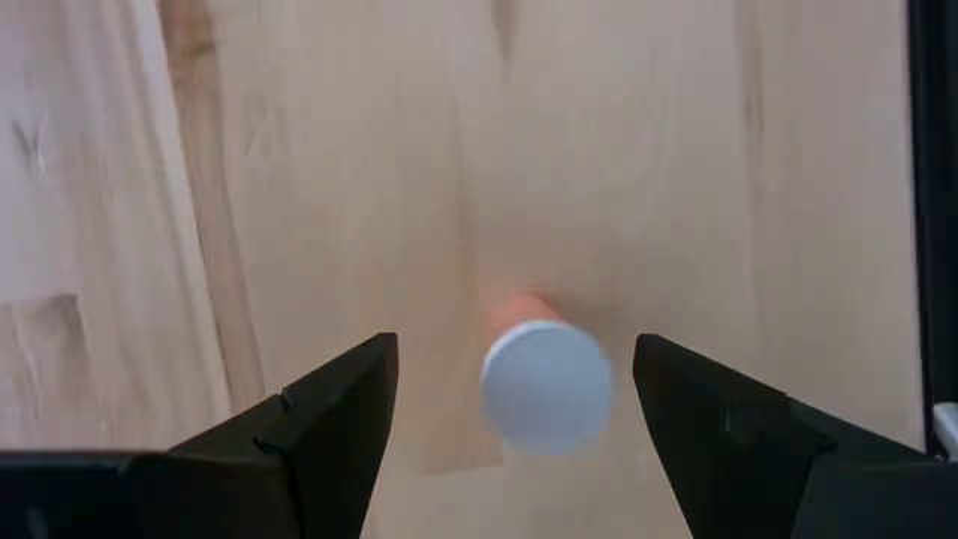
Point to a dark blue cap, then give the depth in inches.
Not visible.
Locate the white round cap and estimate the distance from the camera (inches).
column 547, row 385, 3.8 in
